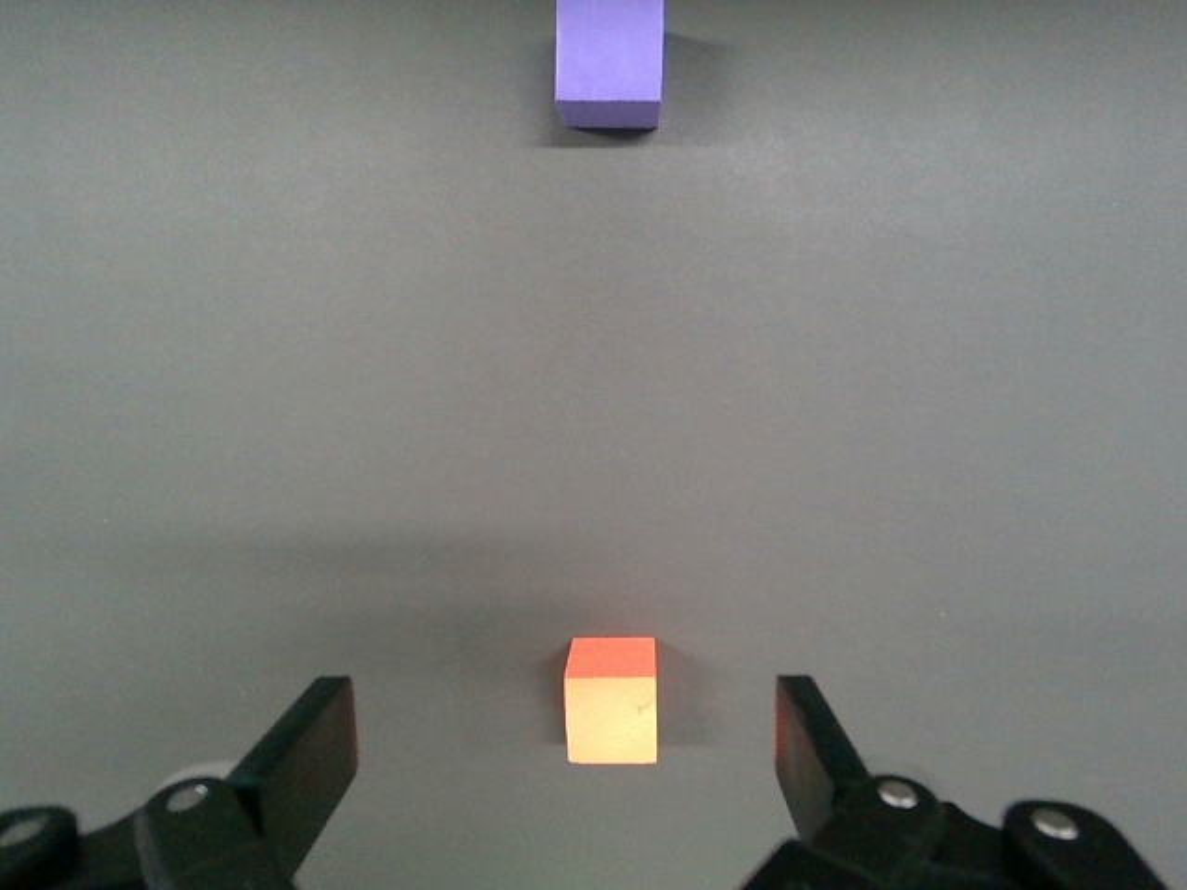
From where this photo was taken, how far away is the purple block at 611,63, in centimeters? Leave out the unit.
40.4
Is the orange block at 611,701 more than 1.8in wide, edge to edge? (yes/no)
yes
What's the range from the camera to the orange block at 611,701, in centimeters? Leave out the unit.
47.3
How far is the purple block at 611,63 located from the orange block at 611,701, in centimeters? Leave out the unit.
39.1
